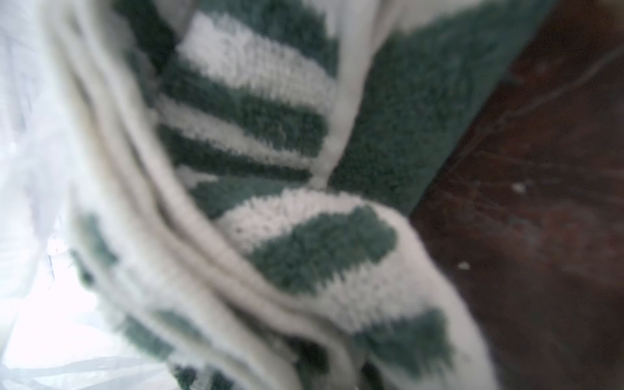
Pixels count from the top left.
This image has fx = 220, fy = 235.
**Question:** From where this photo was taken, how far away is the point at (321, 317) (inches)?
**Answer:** 2.2 in.

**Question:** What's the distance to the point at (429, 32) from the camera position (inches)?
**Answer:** Depth: 2.0 in.

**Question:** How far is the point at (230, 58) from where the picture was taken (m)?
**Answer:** 0.052 m or so.

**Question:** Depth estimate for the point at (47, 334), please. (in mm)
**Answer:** Depth: 441 mm.

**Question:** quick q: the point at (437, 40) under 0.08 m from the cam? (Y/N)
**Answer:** Y

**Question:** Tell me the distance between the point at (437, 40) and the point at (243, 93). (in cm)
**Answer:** Estimated: 4.8 cm.

